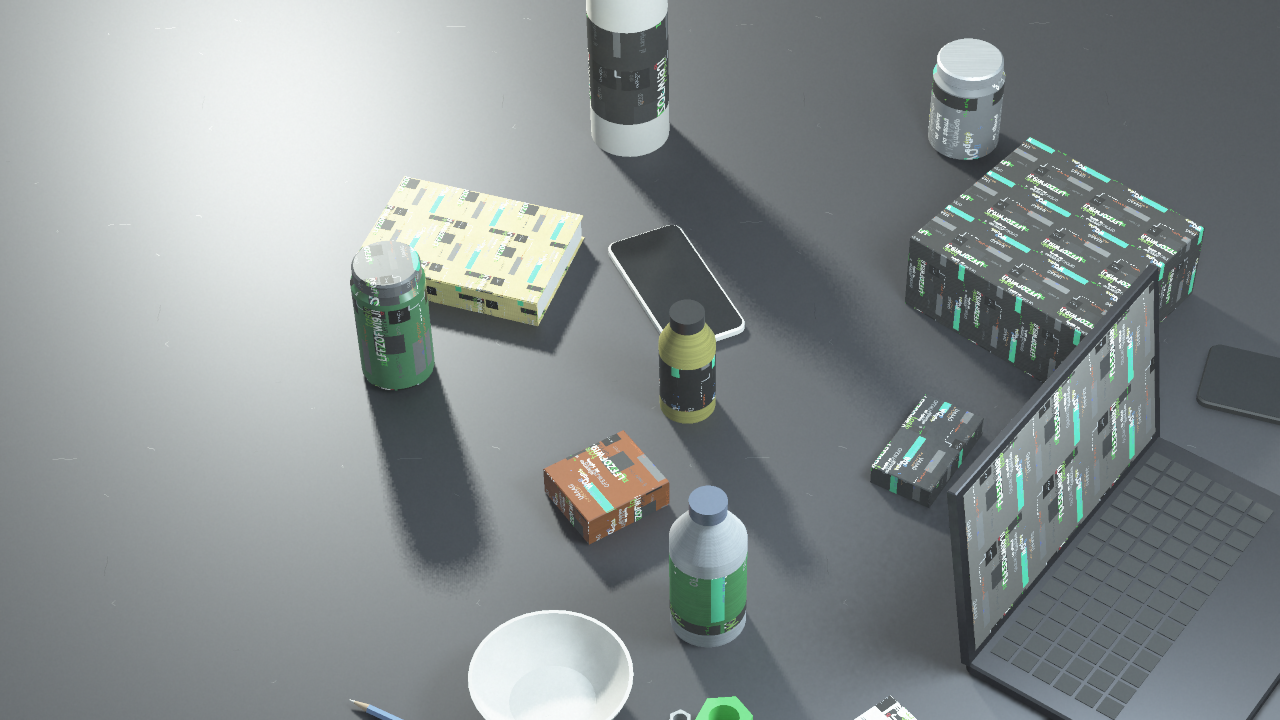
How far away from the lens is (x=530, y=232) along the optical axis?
2.308 metres

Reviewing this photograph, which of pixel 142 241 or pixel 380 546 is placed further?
pixel 142 241

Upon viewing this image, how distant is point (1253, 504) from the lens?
2084mm

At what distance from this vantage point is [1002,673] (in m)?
1.967

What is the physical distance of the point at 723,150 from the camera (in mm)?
2427

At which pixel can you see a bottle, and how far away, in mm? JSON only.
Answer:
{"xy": [687, 364], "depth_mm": 2124}

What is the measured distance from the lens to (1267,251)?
7.593ft

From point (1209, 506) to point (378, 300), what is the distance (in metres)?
0.715

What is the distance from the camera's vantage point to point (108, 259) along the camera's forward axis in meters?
2.335

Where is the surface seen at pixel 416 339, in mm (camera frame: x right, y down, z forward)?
(-193, -18, 2169)

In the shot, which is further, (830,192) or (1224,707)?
(830,192)

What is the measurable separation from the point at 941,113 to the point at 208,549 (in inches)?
31.71

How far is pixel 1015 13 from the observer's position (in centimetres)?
256.7

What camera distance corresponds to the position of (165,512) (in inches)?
83.29

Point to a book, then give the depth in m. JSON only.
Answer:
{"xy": [482, 247], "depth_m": 2.295}

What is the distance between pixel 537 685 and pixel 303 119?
740 mm

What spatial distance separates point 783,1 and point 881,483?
67.0cm

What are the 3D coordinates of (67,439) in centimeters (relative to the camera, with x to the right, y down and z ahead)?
(-49.5, 6.9, 217.6)

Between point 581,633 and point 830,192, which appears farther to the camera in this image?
point 830,192
